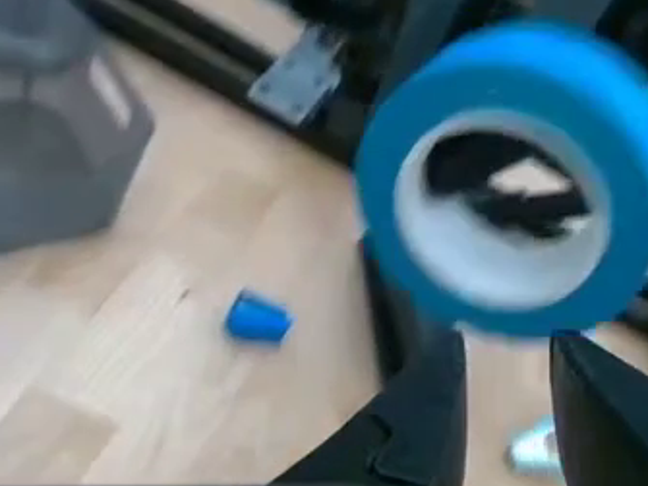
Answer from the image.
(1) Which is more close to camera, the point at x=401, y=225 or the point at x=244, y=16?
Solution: That would be the point at x=401, y=225.
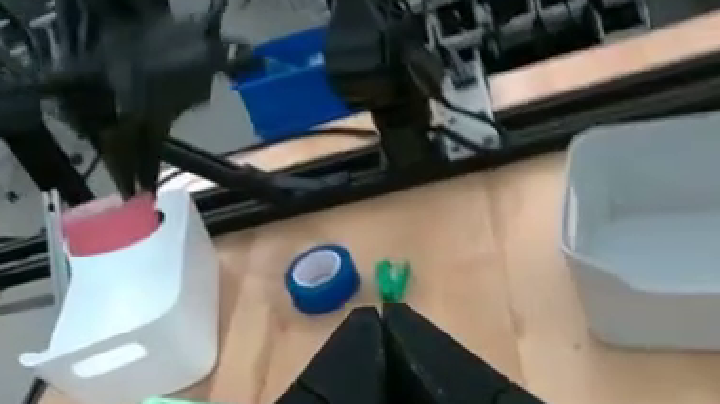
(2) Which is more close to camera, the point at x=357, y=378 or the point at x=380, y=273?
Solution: That would be the point at x=357, y=378.
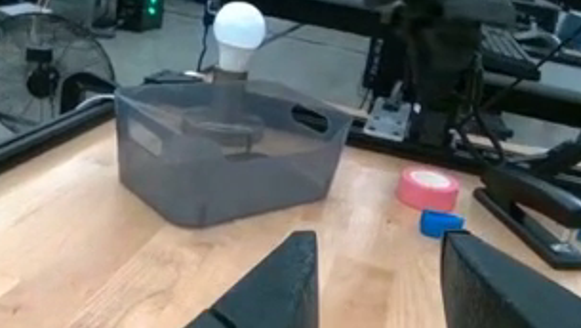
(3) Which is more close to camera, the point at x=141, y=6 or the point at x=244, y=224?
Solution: That would be the point at x=244, y=224.
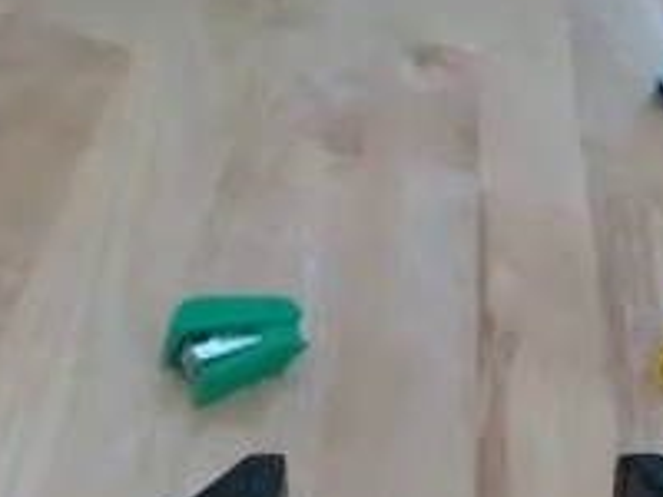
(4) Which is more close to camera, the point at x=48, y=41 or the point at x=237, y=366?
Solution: That would be the point at x=237, y=366.
